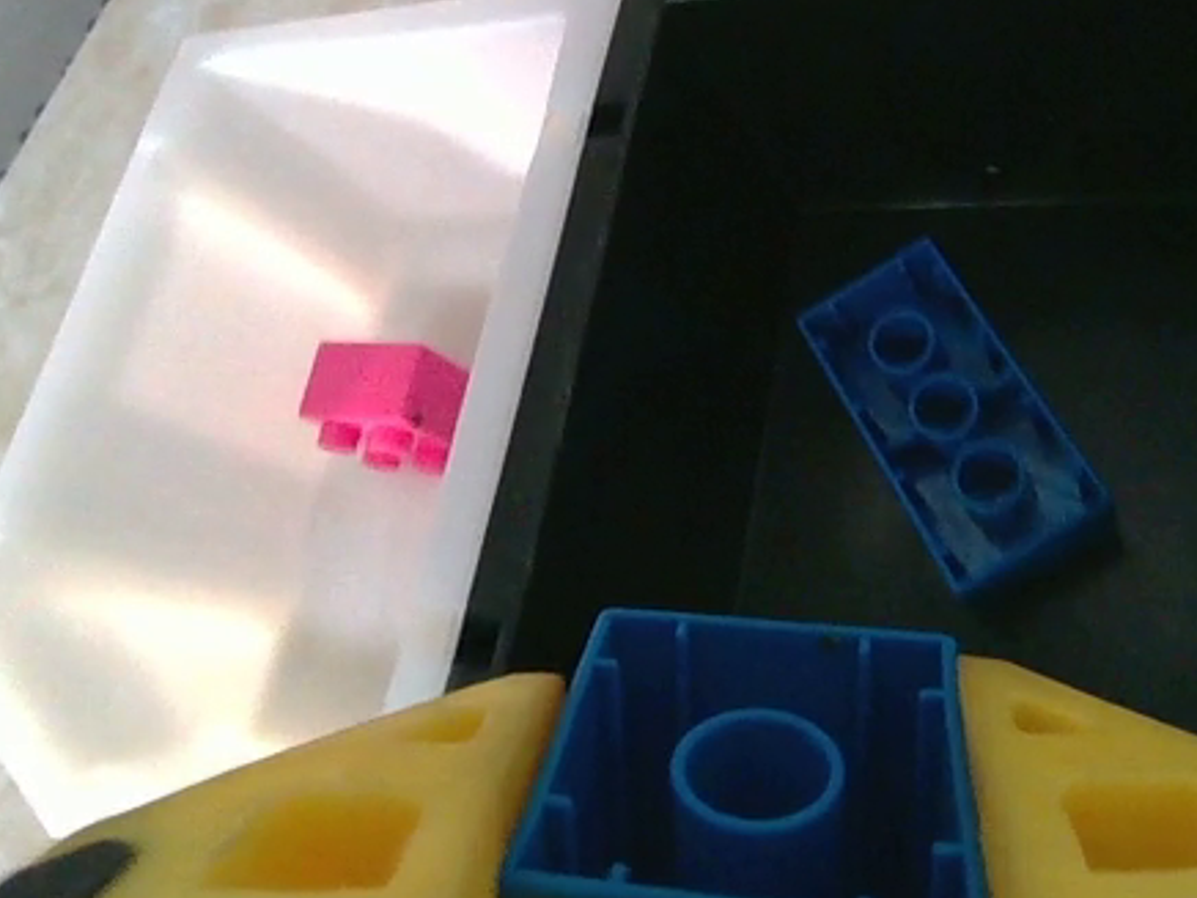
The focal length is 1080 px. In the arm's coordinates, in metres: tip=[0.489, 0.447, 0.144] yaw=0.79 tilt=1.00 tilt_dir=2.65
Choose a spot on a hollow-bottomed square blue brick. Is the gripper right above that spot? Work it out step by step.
Hollow-bottomed square blue brick: pixel (748, 748)
Where the gripper would land: (727, 727)
Offset right in the image ≈ 0.002 m
Offset up in the image ≈ -0.002 m
Image right, in the arm's axes = (cos(yaw), sin(yaw)) = (cos(0.79), sin(0.79)) = (0.704, 0.710)
Image up, in the arm's axes = (-sin(yaw), cos(yaw)) = (-0.710, 0.704)
Move = offset right × image right + offset up × image up = 0.002 × (0.704, 0.710) + (-0.002) × (-0.710, 0.704) = (0.003, 0.000) m
New position = tip + move = (0.489, 0.447) + (0.003, 0.000) = (0.492, 0.447) m
Length of the move = √(0.003² + 0.000²) = 0.003 m
Lined up (within 0.02 m)? 0.003 < 0.02, so yes
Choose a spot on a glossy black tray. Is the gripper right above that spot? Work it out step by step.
Glossy black tray: pixel (748, 144)
Where the gripper would land: (727, 727)
Offset right in the image ≈ -0.027 m
Offset up in the image ≈ 0.122 m
Image right, in the arm's axes = (cos(yaw), sin(yaw)) = (cos(0.79), sin(0.79)) = (0.704, 0.710)
Image up, in the arm's axes = (-sin(yaw), cos(yaw)) = (-0.710, 0.704)
Move = offset right × image right + offset up × image up = -0.027 × (0.704, 0.710) + 0.122 × (-0.710, 0.704) = (-0.106, 0.067) m
New position = tip + move = (0.489, 0.447) + (-0.106, 0.067) = (0.383, 0.514) m
Length of the move = √((-0.106)² + 0.067²) = 0.125 m
Lined up (within 0.02 m)? 0.125 ≥ 0.02, so no
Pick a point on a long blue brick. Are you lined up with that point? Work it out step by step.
Long blue brick: pixel (954, 418)
Where the gripper would land: (727, 727)
Offset right in the image ≈ 0.004 m
Offset up in the image ≈ 0.066 m
Image right, in the arm's axes = (cos(yaw), sin(yaw)) = (cos(0.79), sin(0.79)) = (0.704, 0.710)
Image up, in the arm's axes = (-sin(yaw), cos(yaw)) = (-0.710, 0.704)
Move = offset right × image right + offset up × image up = 0.004 × (0.704, 0.710) + 0.066 × (-0.710, 0.704) = (-0.044, 0.049) m
New position = tip + move = (0.489, 0.447) + (-0.044, 0.049) = (0.445, 0.496) m
Length of the move = √((-0.044)² + 0.049²) = 0.066 m
Lined up (within 0.02 m)? 0.066 ≥ 0.02, so no
